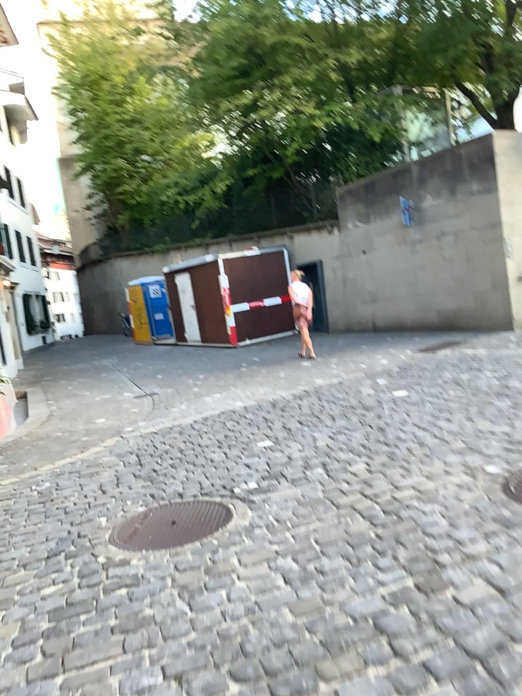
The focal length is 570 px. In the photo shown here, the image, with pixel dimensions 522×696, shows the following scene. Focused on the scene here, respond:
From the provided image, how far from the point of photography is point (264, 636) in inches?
83.4

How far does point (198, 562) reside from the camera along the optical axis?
280cm

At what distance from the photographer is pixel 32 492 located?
4.48 meters

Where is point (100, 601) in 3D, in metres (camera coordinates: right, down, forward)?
(-0.71, 1.17, 2.58)

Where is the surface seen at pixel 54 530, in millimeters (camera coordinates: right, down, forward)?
(-1284, 1187, 3594)

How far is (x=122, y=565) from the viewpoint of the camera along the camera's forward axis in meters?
2.90

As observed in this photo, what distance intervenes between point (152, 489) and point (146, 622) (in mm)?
1785

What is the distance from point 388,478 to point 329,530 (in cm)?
79

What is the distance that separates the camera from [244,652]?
204 cm

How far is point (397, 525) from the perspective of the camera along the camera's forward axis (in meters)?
2.89

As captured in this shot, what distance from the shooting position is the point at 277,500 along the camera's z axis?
3.51m

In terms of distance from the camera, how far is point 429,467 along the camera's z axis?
12.1 ft

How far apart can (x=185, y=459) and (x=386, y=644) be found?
117 inches

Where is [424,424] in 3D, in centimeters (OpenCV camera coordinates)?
(135, 69, 472)

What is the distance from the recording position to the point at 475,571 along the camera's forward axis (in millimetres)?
2352
